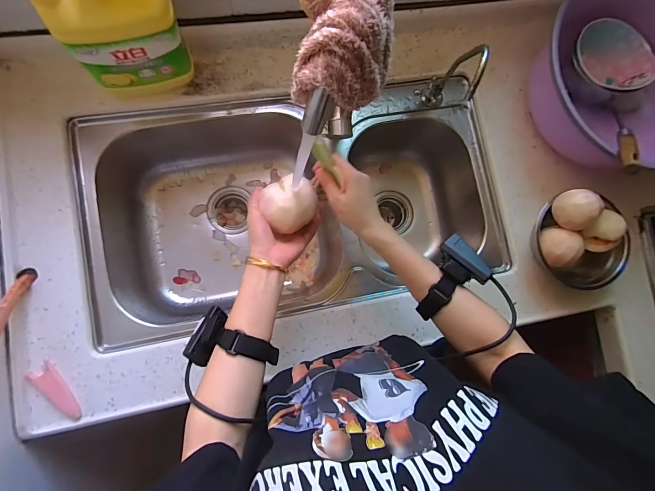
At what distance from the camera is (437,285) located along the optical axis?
0.43m

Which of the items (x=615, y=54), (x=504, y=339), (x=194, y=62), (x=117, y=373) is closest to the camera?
(x=504, y=339)

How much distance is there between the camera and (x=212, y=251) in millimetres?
774

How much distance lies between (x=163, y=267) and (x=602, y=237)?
0.82 m

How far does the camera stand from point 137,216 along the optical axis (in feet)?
2.35

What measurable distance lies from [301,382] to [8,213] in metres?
0.52

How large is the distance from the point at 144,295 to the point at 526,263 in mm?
729

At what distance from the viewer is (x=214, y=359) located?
396mm

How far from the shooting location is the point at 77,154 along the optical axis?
0.58 m

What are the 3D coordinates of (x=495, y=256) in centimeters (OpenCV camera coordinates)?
(31.9, 2.0, 65.8)

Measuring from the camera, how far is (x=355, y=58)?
0.28 m

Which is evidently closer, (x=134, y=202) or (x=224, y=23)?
(x=224, y=23)

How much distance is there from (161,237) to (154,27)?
1.369 feet

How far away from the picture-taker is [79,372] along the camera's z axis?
529mm

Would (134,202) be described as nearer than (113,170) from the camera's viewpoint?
No

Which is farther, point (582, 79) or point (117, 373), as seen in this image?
point (582, 79)

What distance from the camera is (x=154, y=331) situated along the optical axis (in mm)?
592

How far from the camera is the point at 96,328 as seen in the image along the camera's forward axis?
55.1 centimetres

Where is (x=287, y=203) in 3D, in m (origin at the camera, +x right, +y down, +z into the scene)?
(-0.054, -0.056, 0.461)

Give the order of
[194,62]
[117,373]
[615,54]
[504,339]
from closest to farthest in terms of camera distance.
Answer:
[504,339], [117,373], [194,62], [615,54]

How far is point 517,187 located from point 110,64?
0.69 meters

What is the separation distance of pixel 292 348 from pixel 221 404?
21.8 centimetres

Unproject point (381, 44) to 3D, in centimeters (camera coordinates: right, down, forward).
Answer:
(4.5, -16.9, 29.3)
